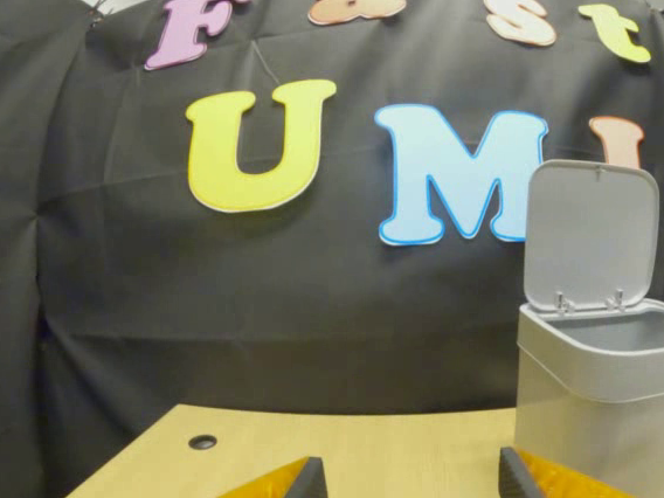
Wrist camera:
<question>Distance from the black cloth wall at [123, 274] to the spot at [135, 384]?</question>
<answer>~12.8 inches</answer>
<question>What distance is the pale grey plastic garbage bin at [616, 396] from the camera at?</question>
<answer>~9.0 inches</answer>
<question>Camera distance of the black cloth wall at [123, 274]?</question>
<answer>~32.9 inches</answer>
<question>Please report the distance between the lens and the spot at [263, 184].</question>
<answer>~30.8 inches</answer>
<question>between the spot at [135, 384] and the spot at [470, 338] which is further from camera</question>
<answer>the spot at [135, 384]</answer>
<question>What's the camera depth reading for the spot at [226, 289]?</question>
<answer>~31.2 inches</answer>
